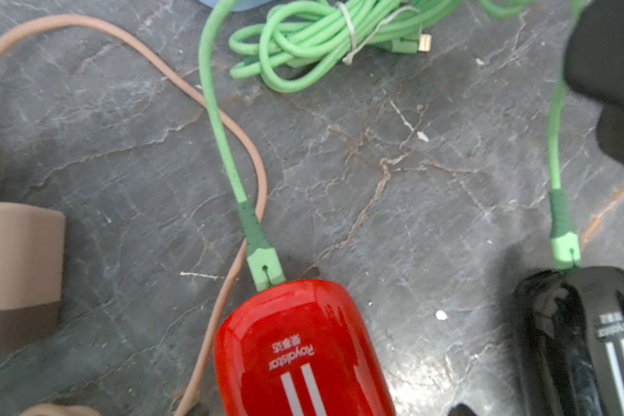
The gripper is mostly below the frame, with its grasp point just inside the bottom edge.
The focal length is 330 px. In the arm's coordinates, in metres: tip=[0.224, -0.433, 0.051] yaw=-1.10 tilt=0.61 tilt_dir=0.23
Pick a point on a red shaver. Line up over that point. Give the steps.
Red shaver: pixel (301, 379)
Where the gripper would land: (325, 398)
Offset right in the image ≈ -0.008 m
Offset up in the image ≈ 0.005 m
Image right, in the arm's axes = (cos(yaw), sin(yaw)) = (cos(-1.10), sin(-1.10)) = (0.454, -0.891)
Image up, in the arm's axes = (-sin(yaw), cos(yaw)) = (0.891, 0.454)
Move = offset right · image right + offset up · image up = -0.008 · (0.454, -0.891) + 0.005 · (0.891, 0.454) = (0.001, 0.009) m
Goal = tip + move = (0.224, -0.433) + (0.001, 0.009) = (0.225, -0.424) m
Distance to move = √(0.001² + 0.009²) = 0.009 m
Lined up before moving (within 0.02 m)? 0.009 < 0.02, so yes
